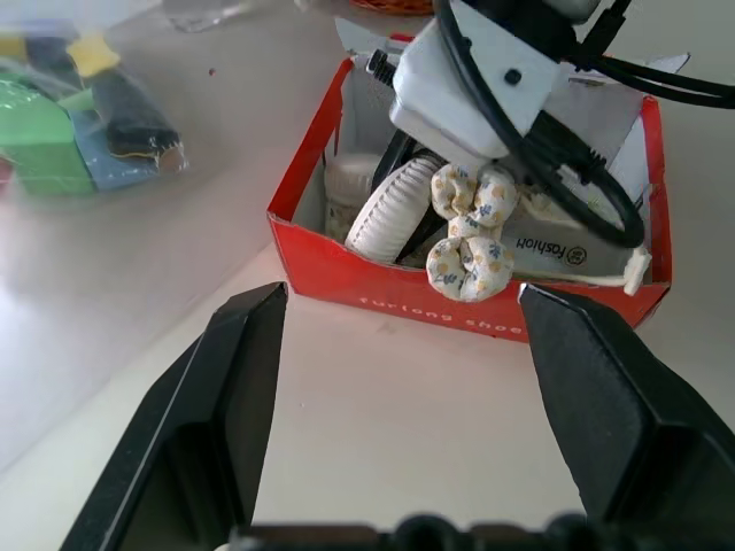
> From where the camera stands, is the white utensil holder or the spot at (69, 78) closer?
I can't see the white utensil holder here.
